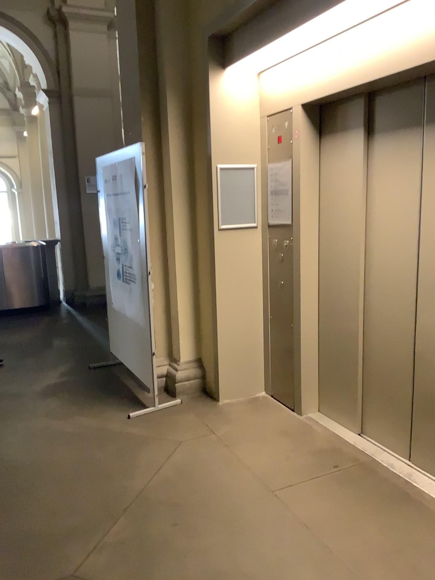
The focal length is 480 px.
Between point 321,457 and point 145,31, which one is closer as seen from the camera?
point 321,457

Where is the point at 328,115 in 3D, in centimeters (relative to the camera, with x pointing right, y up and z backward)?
(69, 108, -302)

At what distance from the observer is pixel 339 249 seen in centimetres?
311

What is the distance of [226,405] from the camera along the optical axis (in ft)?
12.0

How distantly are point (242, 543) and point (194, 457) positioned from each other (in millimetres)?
798

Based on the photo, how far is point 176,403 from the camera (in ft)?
12.2

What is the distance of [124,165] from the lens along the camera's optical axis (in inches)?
144

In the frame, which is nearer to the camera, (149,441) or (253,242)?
(149,441)

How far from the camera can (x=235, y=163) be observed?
137 inches

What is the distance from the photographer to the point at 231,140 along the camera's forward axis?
11.3 feet

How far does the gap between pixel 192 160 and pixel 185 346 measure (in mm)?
1486

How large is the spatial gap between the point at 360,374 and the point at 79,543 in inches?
73.7

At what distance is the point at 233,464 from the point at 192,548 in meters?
0.72

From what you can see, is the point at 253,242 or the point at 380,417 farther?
the point at 253,242

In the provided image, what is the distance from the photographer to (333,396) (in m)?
3.32

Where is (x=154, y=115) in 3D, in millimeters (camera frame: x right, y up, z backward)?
(-496, 1332, -3721)

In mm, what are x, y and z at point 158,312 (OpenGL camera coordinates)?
(-487, -199, -3930)

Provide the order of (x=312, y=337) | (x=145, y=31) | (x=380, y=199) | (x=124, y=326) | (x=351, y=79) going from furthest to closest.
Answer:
(x=124, y=326), (x=145, y=31), (x=312, y=337), (x=380, y=199), (x=351, y=79)

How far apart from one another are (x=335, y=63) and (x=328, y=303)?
4.85 ft

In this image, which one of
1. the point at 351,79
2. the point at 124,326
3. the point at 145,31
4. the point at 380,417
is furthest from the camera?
the point at 124,326

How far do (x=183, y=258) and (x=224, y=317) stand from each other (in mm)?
613

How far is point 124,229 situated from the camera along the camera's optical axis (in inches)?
149

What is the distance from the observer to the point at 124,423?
11.1ft
